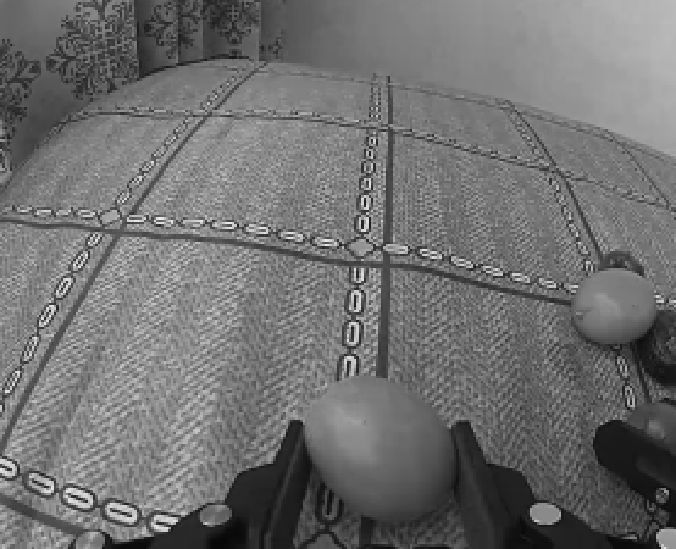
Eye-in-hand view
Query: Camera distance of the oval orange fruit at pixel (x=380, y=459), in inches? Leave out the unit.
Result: 3.8
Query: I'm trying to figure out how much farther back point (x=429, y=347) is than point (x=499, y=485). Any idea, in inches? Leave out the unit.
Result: 3.0
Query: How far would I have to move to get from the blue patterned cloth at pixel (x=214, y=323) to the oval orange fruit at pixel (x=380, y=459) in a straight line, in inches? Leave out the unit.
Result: 3.5
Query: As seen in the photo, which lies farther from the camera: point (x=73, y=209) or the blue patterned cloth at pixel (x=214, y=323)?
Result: point (x=73, y=209)
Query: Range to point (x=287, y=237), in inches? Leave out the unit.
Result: 7.7
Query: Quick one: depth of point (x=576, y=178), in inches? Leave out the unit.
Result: 11.2
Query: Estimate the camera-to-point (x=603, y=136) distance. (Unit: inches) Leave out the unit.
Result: 15.1
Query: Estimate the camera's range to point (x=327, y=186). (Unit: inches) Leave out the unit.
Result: 8.9
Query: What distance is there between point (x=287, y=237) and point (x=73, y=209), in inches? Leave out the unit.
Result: 4.8
